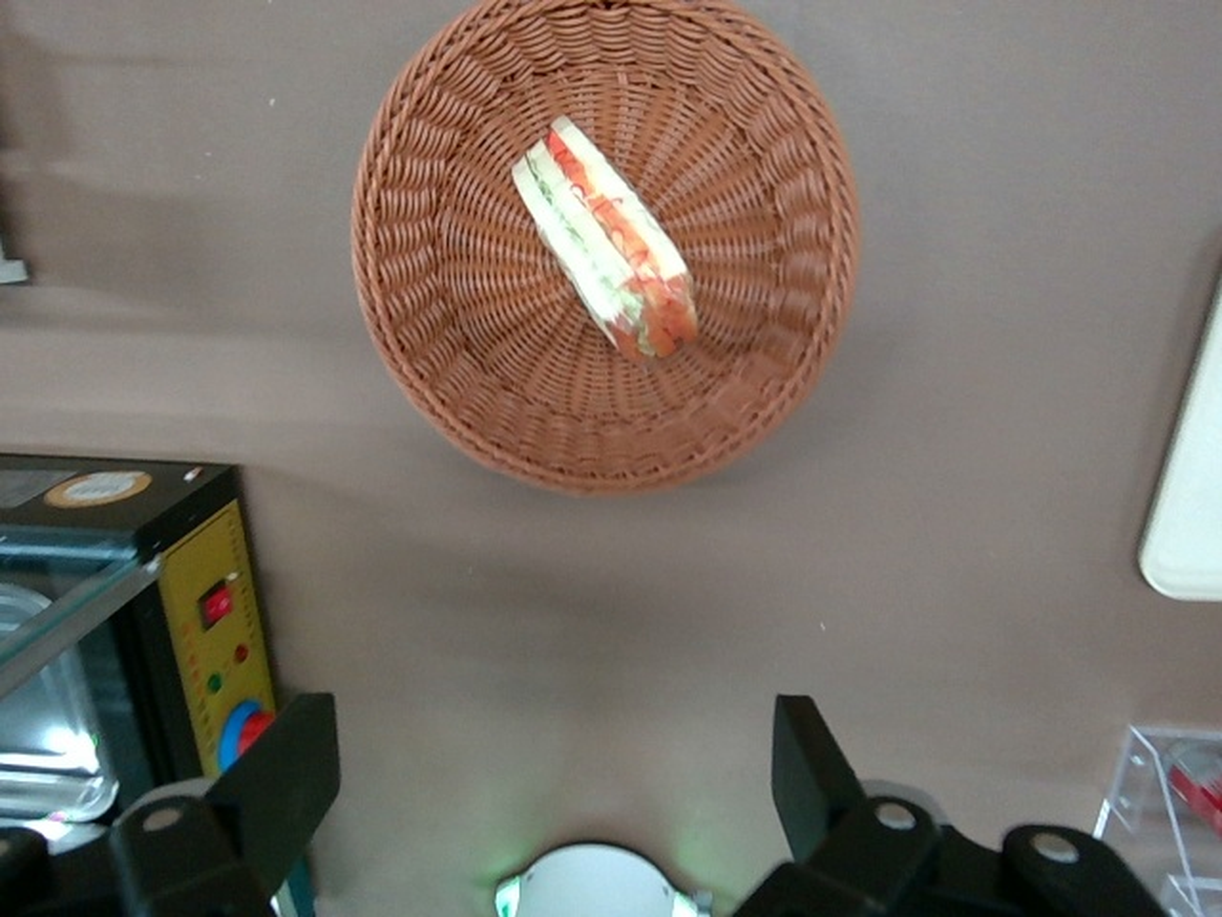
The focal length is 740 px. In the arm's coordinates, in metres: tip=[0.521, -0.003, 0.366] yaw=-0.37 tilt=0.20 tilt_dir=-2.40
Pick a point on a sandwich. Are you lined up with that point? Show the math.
Sandwich: pixel (604, 237)
Going straight down, the gripper lands at: (640, 371)
Error right in the picture ~ -0.014 m
Error up in the picture ~ 0.088 m
Picture right, in the arm's axes = (cos(yaw), sin(yaw)) = (cos(-0.37), sin(-0.37)) = (0.932, -0.362)
Picture up, in the arm's axes = (-sin(yaw), cos(yaw)) = (0.362, 0.932)
Move = error right * picture right + error up * picture up = -0.014 * (0.932, -0.362) + 0.088 * (0.362, 0.932) = (0.019, 0.087) m
Target = tip + move = (0.521, -0.003) + (0.019, 0.087) = (0.540, 0.084) m
Distance to move = sqrt(0.019**2 + 0.087**2) = 0.089 m
Lined up (within 0.02 m)? 0.089 >= 0.02, so no
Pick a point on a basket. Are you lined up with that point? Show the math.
Basket: pixel (442, 381)
Going straight down, the gripper lands at: (640, 371)
Error right in the picture ~ -0.127 m
Error up in the picture ~ -0.003 m
Picture right, in the arm's axes = (cos(yaw), sin(yaw)) = (cos(-0.37), sin(-0.37)) = (0.932, -0.362)
Picture up, in the arm's axes = (-sin(yaw), cos(yaw)) = (0.362, 0.932)
Move = error right * picture right + error up * picture up = -0.127 * (0.932, -0.362) + (-0.003) * (0.362, 0.932) = (-0.119, 0.043) m
Target = tip + move = (0.521, -0.003) + (-0.119, 0.043) = (0.402, 0.040) m
Distance to move = sqrt((-0.119)**2 + 0.043**2) = 0.127 m
Lined up (within 0.02 m)? 0.127 >= 0.02, so no
